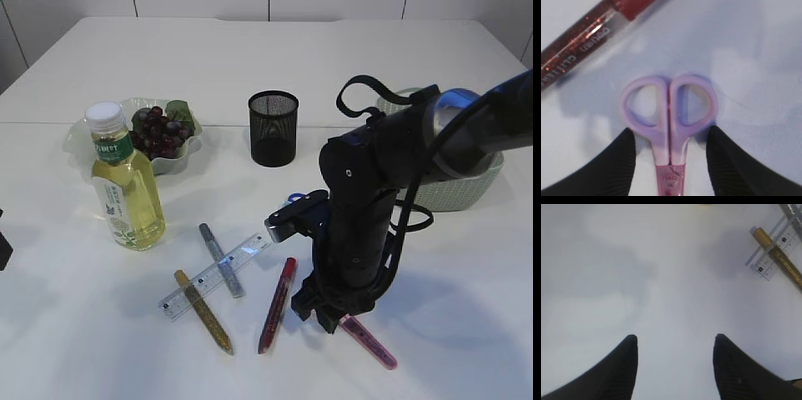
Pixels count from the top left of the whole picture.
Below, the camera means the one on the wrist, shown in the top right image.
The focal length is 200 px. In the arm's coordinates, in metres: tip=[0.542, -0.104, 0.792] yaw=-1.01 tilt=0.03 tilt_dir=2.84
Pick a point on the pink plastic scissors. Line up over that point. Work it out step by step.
Pink plastic scissors: at (669, 118)
Going straight down, the gripper lands at: (670, 132)
Error right in the picture ≈ 0.000 m
Error up in the picture ≈ 0.012 m
Picture right, in the arm's axes = (cos(yaw), sin(yaw)) = (cos(-1.01), sin(-1.01)) = (0.532, -0.847)
Picture up, in the arm's axes = (-sin(yaw), cos(yaw)) = (0.847, 0.532)
Move = error right × picture right + error up × picture up = 0.000 × (0.532, -0.847) + 0.012 × (0.847, 0.532) = (0.010, 0.006) m
Target = tip + move = (0.542, -0.104) + (0.010, 0.006) = (0.552, -0.098) m
Distance to move = √(0.010² + 0.006²) = 0.012 m
Lined up already (within 0.02 m)? 0.012 < 0.02, so yes
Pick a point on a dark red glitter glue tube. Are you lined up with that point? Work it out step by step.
Dark red glitter glue tube: at (586, 38)
Going straight down, the gripper lands at: (670, 132)
Error right in the picture ≈ -0.036 m
Error up in the picture ≈ 0.057 m
Picture right, in the arm's axes = (cos(yaw), sin(yaw)) = (cos(-1.01), sin(-1.01)) = (0.532, -0.847)
Picture up, in the arm's axes = (-sin(yaw), cos(yaw)) = (0.847, 0.532)
Move = error right × picture right + error up × picture up = -0.036 × (0.532, -0.847) + 0.057 × (0.847, 0.532) = (0.029, 0.061) m
Target = tip + move = (0.542, -0.104) + (0.029, 0.061) = (0.571, -0.043) m
Distance to move = √(0.029² + 0.061²) = 0.068 m
Lined up (within 0.02 m)? 0.068 ≥ 0.02, so no
